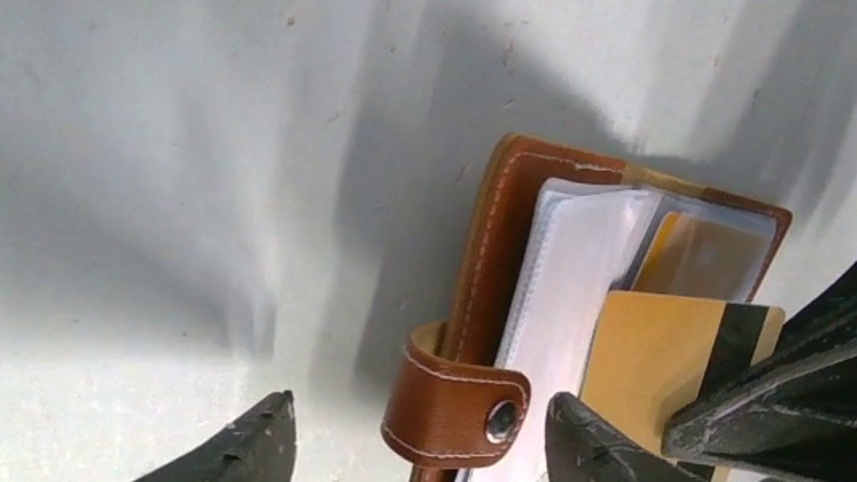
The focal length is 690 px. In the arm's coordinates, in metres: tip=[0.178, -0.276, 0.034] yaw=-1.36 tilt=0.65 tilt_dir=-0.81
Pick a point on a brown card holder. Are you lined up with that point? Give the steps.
Brown card holder: pixel (449, 396)
Where the gripper would land, going straight down: (420, 413)
Gap right in the image ≈ 0.005 m
Gap up in the image ≈ 0.005 m
Image right, in the arm's axes = (cos(yaw), sin(yaw)) = (cos(-1.36), sin(-1.36)) = (0.209, -0.978)
Image up, in the arm's axes = (-sin(yaw), cos(yaw)) = (0.978, 0.209)
Move = gap right × image right + gap up × image up = 0.005 × (0.209, -0.978) + 0.005 × (0.978, 0.209) = (0.006, -0.004) m
Goal = tip + move = (0.178, -0.276) + (0.006, -0.004) = (0.184, -0.280) m
Length of the move = √(0.006² + (-0.004)²) = 0.007 m
Lined up (within 0.02 m)? 0.007 < 0.02, so yes
